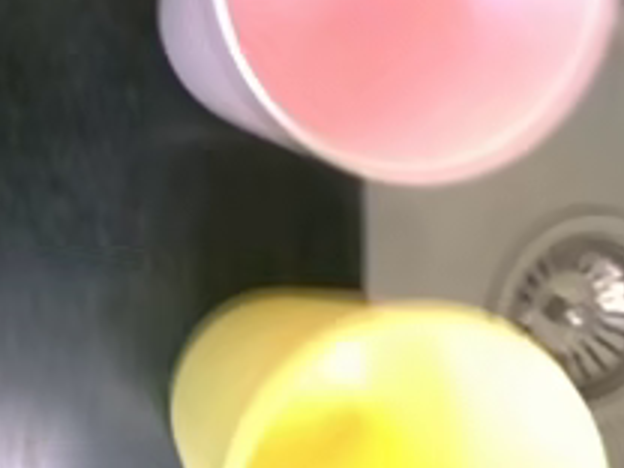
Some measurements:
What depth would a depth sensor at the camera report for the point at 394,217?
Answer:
Around 27.6 cm.
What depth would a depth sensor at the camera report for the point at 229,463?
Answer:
Around 16.6 cm.
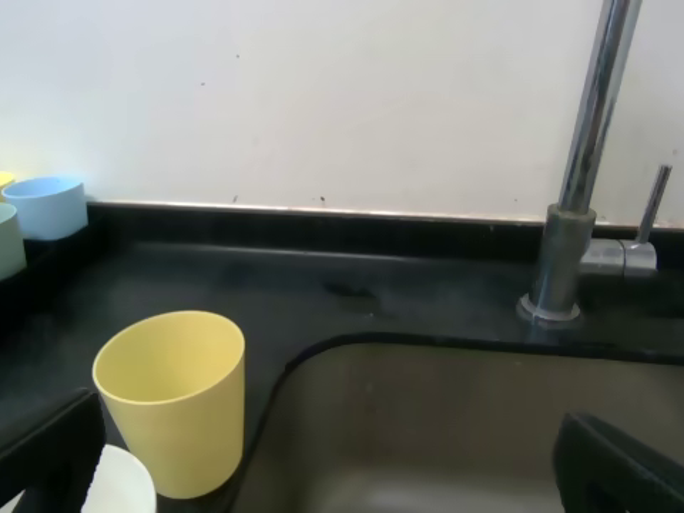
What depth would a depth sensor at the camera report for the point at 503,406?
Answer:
Around 34.9 cm.
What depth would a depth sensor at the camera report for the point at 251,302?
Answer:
Around 44.6 cm.
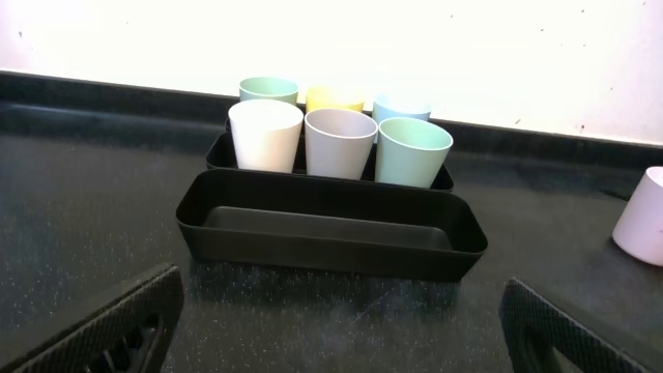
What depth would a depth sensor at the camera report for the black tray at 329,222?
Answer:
Around 34.3 cm.
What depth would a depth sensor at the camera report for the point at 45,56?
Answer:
Around 47.1 cm.
